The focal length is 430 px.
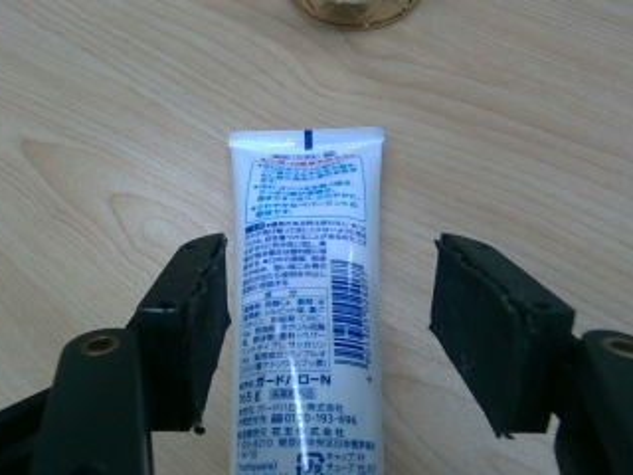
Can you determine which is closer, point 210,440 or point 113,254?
point 210,440

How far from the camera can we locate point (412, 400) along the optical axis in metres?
0.140

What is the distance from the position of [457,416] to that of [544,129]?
0.119 meters

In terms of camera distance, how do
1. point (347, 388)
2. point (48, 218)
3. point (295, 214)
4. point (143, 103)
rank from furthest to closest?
1. point (143, 103)
2. point (48, 218)
3. point (295, 214)
4. point (347, 388)

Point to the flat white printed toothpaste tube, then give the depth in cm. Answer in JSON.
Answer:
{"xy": [307, 297], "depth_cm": 12.8}

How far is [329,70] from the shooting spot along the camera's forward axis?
0.642 ft

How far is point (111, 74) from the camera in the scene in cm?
20.0

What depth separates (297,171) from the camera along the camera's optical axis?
0.160 meters

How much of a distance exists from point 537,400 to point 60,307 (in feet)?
0.513

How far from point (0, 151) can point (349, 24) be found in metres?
0.171

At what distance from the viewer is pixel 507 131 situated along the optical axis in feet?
0.589

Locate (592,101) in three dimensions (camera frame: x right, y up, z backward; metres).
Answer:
(0.114, 0.056, -0.184)

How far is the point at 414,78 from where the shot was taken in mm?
192

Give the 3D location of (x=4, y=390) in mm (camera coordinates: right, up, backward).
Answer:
(-110, -54, -144)

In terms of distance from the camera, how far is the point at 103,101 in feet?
0.637

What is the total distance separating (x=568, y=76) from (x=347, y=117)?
0.318 feet

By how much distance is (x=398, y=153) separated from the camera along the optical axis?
0.177 m

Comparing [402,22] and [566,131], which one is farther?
[402,22]
